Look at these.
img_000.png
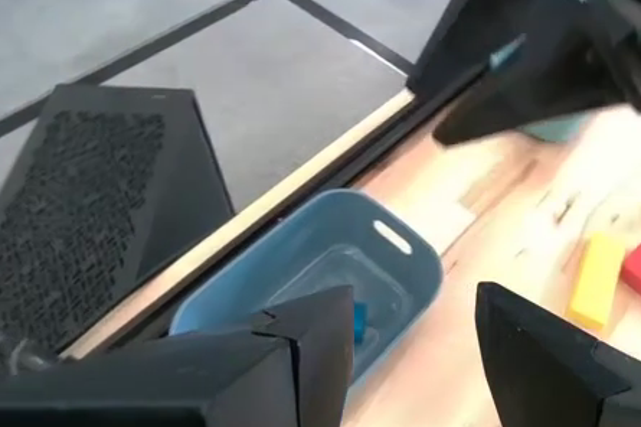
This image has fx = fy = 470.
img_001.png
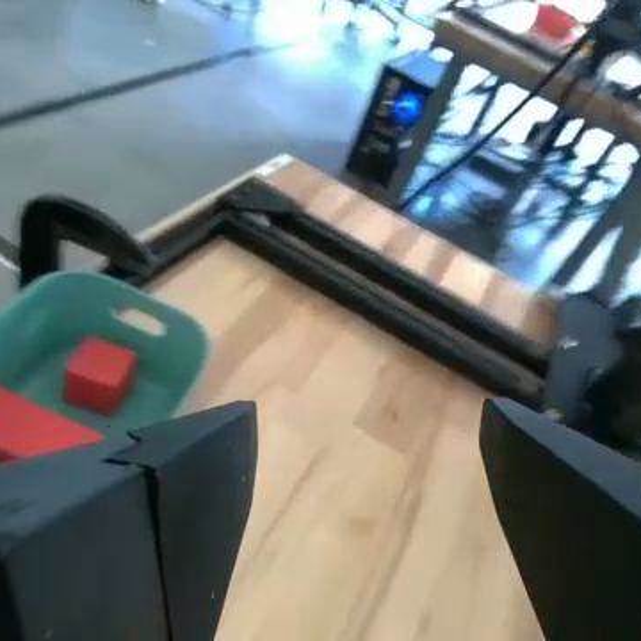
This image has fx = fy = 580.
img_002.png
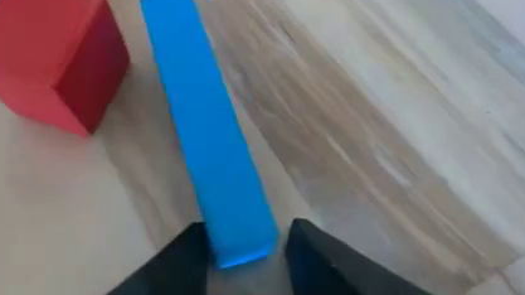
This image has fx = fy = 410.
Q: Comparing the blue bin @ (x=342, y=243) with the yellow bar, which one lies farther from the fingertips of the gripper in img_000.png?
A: the yellow bar
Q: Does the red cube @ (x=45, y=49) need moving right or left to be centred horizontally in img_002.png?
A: right
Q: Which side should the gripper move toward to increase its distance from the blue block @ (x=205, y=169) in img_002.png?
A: right
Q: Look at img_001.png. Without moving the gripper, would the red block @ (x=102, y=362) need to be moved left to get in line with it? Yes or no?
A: no
